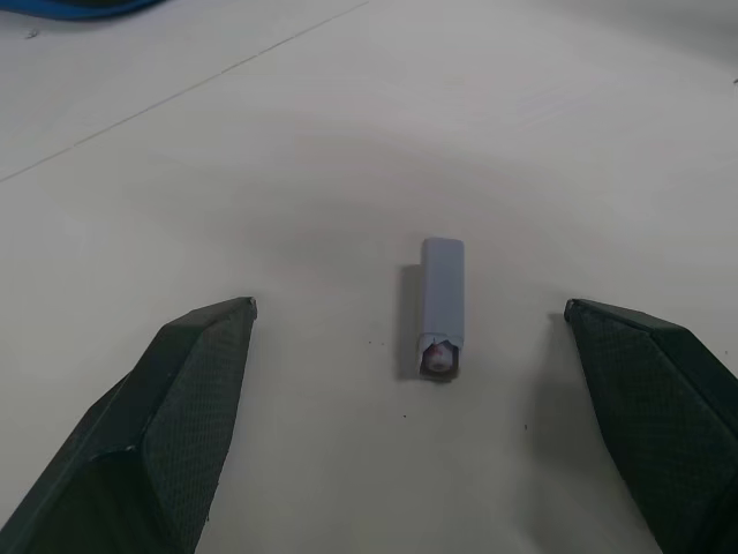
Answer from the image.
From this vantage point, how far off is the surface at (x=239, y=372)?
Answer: 9.2 cm
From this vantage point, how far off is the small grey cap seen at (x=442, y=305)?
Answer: 9.7 cm
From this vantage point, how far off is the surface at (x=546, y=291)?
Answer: 11.0 cm
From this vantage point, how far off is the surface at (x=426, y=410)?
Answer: 9.3 cm
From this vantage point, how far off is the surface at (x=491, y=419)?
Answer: 9.1 cm
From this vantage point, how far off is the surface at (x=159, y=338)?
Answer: 7.1 cm
